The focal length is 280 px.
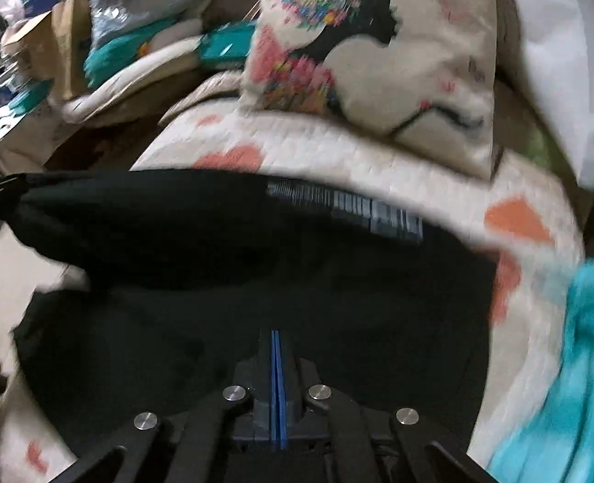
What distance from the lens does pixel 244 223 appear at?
0.762ft

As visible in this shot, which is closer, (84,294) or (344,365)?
(344,365)

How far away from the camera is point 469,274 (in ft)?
0.731

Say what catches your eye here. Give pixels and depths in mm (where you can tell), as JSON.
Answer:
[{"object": "turquoise garment", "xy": [584, 359]}, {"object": "grey waistband label", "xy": [345, 212], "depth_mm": 246}, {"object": "pants", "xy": [249, 276], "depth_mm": 242}]

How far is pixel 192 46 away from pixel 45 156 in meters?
0.916

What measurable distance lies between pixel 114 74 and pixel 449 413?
0.839m

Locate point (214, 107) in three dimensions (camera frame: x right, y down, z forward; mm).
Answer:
(-144, -247, 457)

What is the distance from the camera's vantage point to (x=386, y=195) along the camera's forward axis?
0.296m

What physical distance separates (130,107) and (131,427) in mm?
635

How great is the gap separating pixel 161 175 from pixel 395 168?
0.839ft

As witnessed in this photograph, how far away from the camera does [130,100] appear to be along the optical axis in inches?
18.70

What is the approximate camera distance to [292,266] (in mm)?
241

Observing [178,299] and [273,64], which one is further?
[273,64]

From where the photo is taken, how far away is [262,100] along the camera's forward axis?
396mm

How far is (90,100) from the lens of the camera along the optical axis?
504 millimetres

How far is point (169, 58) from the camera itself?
0.432m

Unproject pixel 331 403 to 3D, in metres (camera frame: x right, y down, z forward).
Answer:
(0.011, 0.048, 0.074)

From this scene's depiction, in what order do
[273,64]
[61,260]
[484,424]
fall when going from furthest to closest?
[273,64], [61,260], [484,424]
